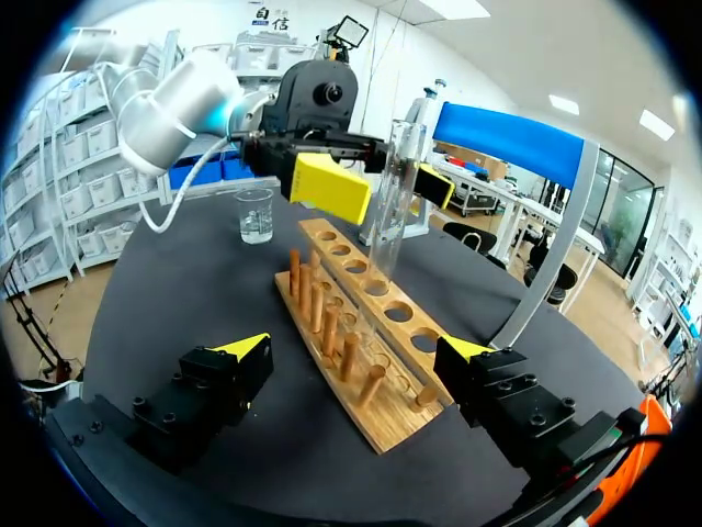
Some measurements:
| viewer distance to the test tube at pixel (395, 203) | 14.0 centimeters. |
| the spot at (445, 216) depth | 233.8 centimeters. |
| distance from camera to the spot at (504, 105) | 346.8 centimeters. |
